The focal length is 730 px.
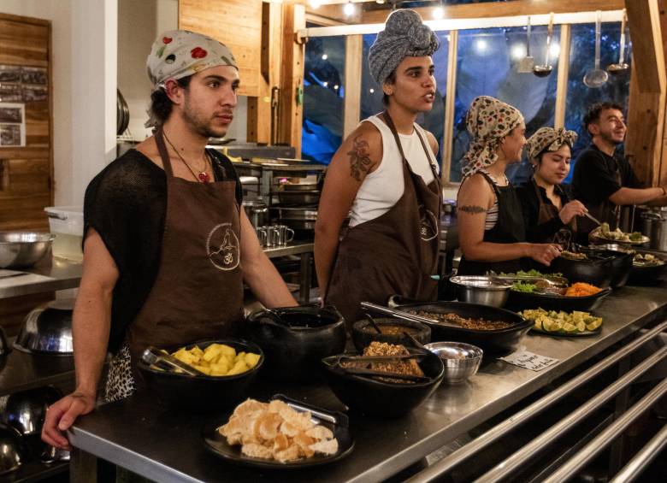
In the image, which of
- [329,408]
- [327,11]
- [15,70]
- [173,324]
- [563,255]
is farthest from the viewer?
[327,11]

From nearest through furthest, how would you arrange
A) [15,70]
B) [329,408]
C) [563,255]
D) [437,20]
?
[329,408], [563,255], [15,70], [437,20]

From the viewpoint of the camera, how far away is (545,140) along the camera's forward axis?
4.07m

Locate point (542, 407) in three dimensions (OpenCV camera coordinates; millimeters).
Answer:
(569, 452, 1983)

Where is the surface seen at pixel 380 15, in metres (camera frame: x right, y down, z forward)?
(0.65, -3.11, 10.03)

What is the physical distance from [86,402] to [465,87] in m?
8.24

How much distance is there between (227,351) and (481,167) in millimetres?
2111

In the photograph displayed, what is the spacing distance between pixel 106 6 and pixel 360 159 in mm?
3662

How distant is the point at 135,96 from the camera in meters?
7.31

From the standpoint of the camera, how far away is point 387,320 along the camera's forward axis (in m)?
2.13

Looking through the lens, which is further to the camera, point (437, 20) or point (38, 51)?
point (437, 20)

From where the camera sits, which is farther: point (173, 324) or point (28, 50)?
point (28, 50)

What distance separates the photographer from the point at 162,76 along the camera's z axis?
217 centimetres

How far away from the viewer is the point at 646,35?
5.54 meters

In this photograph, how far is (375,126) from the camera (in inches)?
114

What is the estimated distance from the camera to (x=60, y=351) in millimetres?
3529

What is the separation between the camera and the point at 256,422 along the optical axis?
1.41 meters

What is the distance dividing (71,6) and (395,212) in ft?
14.0

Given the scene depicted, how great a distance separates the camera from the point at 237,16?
7.83 meters

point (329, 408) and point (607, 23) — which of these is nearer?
point (329, 408)

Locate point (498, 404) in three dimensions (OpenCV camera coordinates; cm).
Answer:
(42, 42, 186)

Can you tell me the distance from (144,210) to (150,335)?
0.36m

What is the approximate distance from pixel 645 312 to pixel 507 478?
0.89 m
